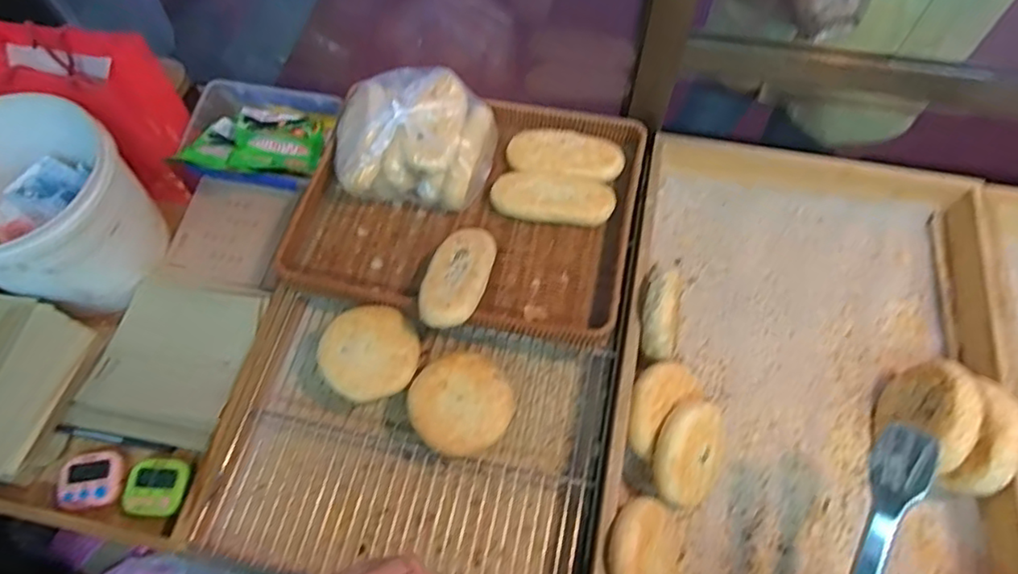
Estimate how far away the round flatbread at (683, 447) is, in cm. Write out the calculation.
Edges: (705, 399), (674, 507)
Actual span ~ 11.7 cm
Span in pixels = sqrt((705 - 674)**2 + (507 - 399)**2) = 112 px
Focal length ~ 610 px
Distance = focal length * actual span / span in pixels = 610 * 11.7 / 112 = 63.7 cm
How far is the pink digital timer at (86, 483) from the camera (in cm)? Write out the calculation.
Edges: (57, 480), (123, 480)
Actual span ~ 7.4 cm
Span in pixels = 123 - 57 = 66 px
Distance = focal length * actual span / span in pixels = 610 * 7.4 / 66 = 68.4 cm
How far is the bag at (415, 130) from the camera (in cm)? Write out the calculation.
Edges: (334, 135), (498, 135)
Actual span ~ 20.7 cm
Span in pixels = 498 - 334 = 164 px
Distance = focal length * actual span / span in pixels = 610 * 20.7 / 164 = 77.0 cm
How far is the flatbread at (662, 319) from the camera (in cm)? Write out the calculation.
Edges: (666, 267), (655, 361)
Actual span ~ 10.3 cm
Span in pixels = sqrt((666 - 655)**2 + (361 - 267)**2) = 95 px
Distance = focal length * actual span / span in pixels = 610 * 10.3 / 95 = 66.1 cm
